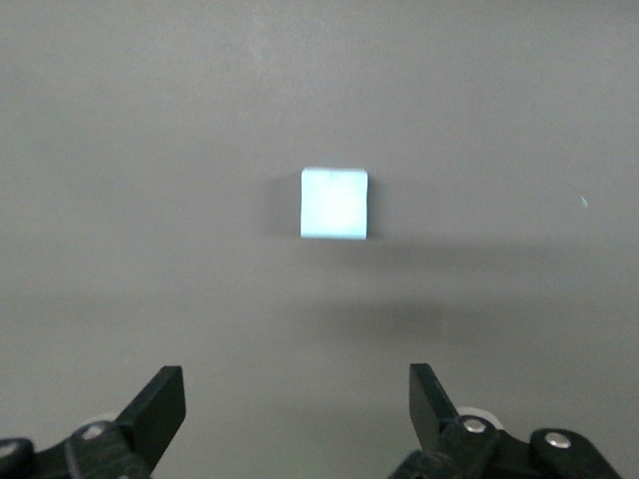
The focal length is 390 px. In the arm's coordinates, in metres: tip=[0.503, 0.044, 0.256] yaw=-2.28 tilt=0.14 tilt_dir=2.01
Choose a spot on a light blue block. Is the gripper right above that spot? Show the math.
Light blue block: pixel (333, 194)
Spot straight below the gripper: (326, 249)
Gap right in the picture ≈ 0.010 m
Gap up in the picture ≈ 0.064 m
Picture right, in the arm's axes = (cos(yaw), sin(yaw)) = (cos(-2.28), sin(-2.28)) = (-0.651, -0.759)
Picture up, in the arm's axes = (-sin(yaw), cos(yaw)) = (0.759, -0.651)
Move = gap right · picture right + gap up · picture up = 0.010 · (-0.651, -0.759) + 0.064 · (0.759, -0.651) = (0.042, -0.049) m
Target = tip + move = (0.503, 0.044) + (0.042, -0.049) = (0.545, -0.005) m
Distance to move = √(0.042² + (-0.049)²) = 0.065 m
Lined up (within 0.02 m)? 0.065 ≥ 0.02, so no
